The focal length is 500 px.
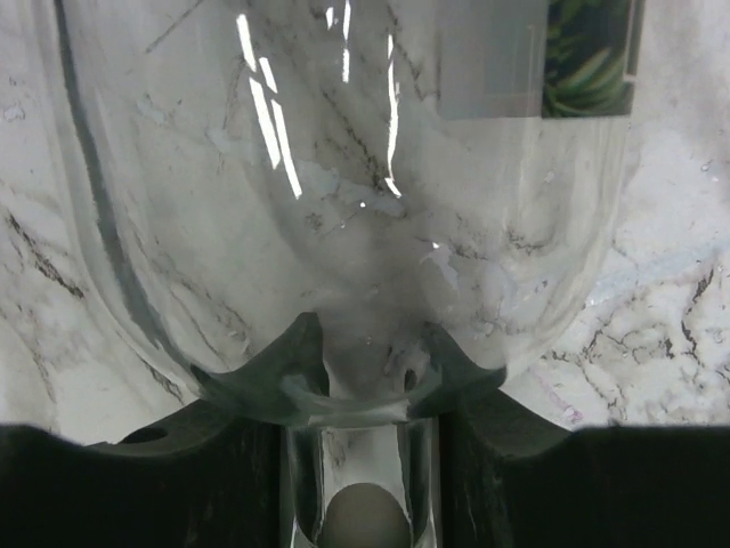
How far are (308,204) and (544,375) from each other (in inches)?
3.48

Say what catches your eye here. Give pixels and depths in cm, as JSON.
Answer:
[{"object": "wine bottle", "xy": [355, 204], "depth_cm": 13.9}, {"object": "green label", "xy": [586, 58], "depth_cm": 12.4}]

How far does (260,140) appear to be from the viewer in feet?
0.445

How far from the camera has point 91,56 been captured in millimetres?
133

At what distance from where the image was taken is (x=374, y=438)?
0.525ft

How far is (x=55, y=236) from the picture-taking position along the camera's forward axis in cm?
15.0

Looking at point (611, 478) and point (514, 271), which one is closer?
point (611, 478)

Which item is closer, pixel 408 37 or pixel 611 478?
pixel 611 478

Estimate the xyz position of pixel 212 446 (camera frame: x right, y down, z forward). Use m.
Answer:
(-0.020, 0.023, 0.067)

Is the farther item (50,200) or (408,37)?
(50,200)

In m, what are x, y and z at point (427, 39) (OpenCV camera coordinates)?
(0.016, -0.060, 0.125)

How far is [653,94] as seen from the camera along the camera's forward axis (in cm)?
12.5

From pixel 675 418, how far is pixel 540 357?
1.96 inches

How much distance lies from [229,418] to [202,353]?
81 mm

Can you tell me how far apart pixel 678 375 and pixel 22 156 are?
0.205 metres

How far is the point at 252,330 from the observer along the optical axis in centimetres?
15.4

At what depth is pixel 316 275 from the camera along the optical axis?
0.147 metres

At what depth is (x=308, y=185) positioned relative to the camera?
13.8cm
